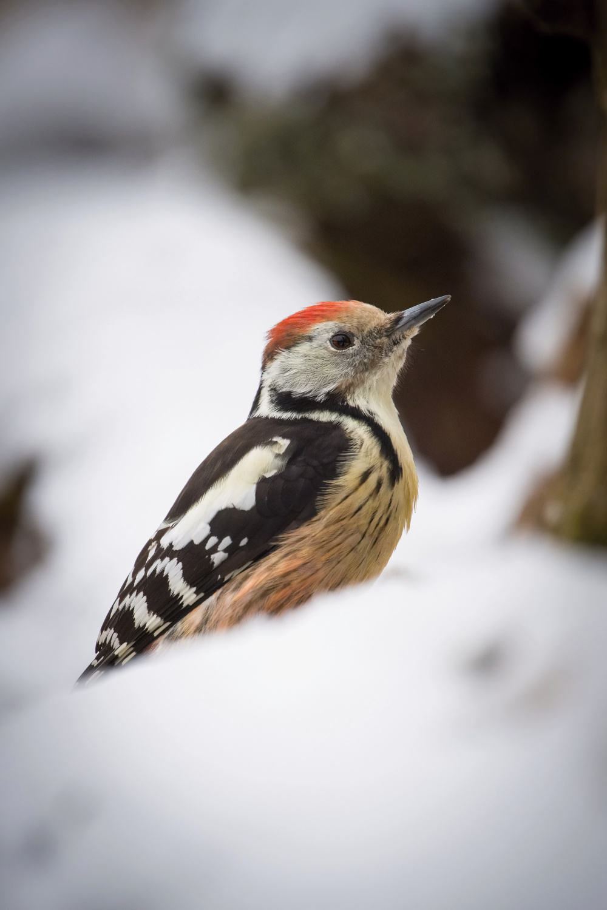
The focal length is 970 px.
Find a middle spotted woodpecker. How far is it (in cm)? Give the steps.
Pixel: (285, 488)
Edges: (85, 679), (440, 296)
Apparent size = √((440 − 85)² + (679 − 296)²) = 522 px
True size ≈ 15.5 cm
Depth = focal length × true size / apparent size = 970 × 15.5 / 522 = 28.8 cm
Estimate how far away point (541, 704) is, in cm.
30.0
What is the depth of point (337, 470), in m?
0.293
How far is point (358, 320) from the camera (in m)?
0.279
